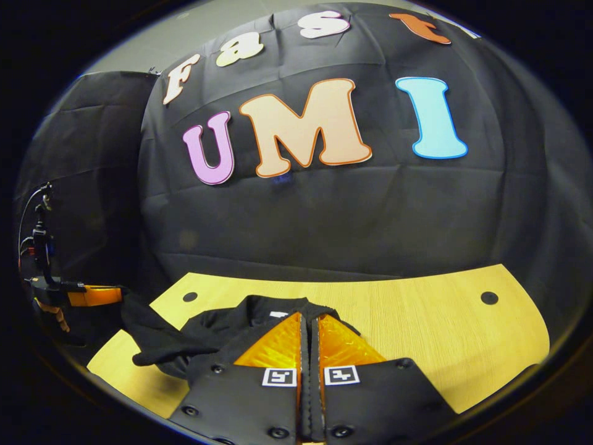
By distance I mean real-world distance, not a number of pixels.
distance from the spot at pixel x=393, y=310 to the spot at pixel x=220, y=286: 52.2 centimetres.
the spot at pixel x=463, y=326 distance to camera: 26.0 centimetres.
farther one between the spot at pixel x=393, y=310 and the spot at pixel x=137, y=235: The spot at pixel x=137, y=235.
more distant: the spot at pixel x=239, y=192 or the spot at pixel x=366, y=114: The spot at pixel x=239, y=192.
